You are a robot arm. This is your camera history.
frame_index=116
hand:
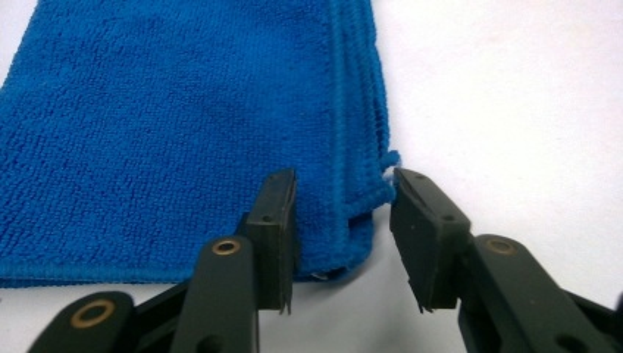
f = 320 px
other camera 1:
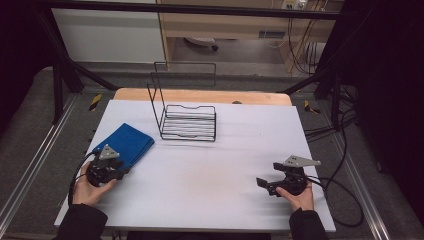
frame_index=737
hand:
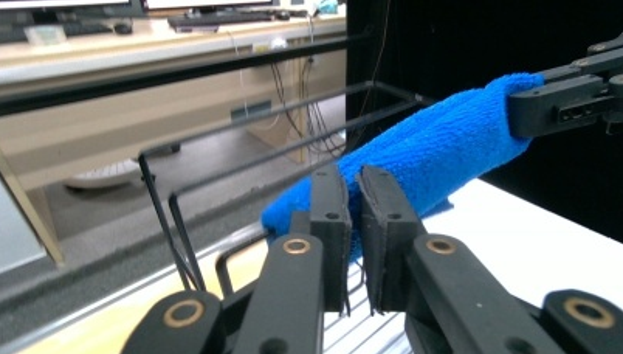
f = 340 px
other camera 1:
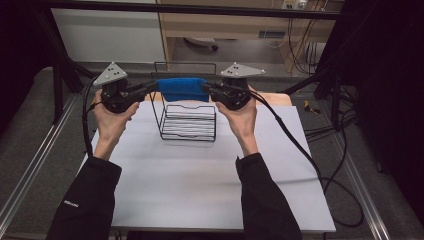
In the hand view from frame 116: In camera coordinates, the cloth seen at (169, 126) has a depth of 10.9 cm.
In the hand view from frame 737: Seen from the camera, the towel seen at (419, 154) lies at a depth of 14.5 cm.
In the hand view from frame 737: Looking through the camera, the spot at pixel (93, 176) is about 157.3 cm away.
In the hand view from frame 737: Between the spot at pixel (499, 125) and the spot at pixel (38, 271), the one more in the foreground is the spot at pixel (499, 125).
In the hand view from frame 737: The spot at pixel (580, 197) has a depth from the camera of 113.1 cm.
